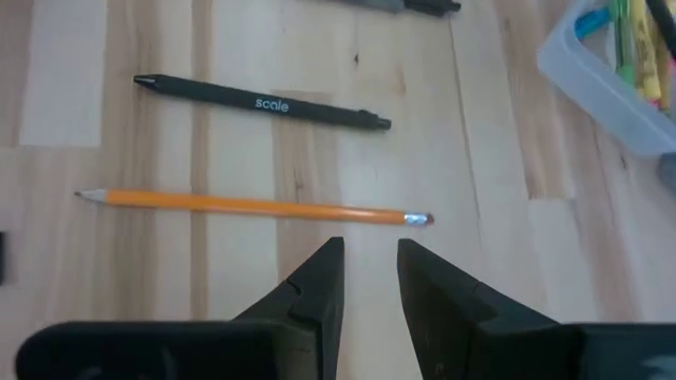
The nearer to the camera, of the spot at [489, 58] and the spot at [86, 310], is the spot at [86, 310].
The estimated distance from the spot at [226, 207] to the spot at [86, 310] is 7.8 centimetres.
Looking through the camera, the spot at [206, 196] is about 17.9 centimetres away.
